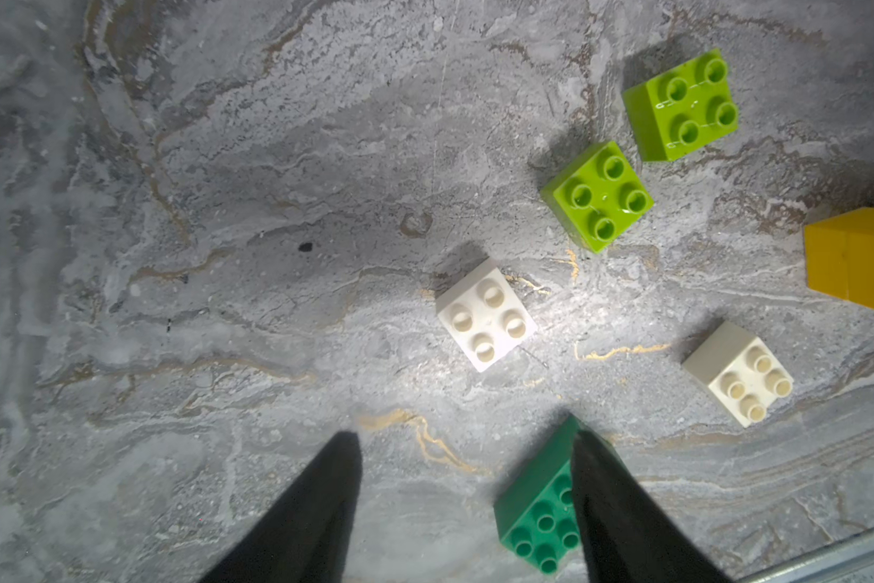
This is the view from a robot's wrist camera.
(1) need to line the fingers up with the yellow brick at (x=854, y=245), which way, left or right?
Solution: Right.
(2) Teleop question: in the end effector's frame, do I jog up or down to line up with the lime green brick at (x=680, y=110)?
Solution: Up.
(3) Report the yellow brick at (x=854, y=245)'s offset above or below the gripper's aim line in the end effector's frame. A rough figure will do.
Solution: Up by 0.02 m.
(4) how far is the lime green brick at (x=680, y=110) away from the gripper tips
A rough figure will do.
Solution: Approx. 0.14 m.
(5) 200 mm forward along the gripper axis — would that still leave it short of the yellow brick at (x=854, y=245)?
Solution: No.
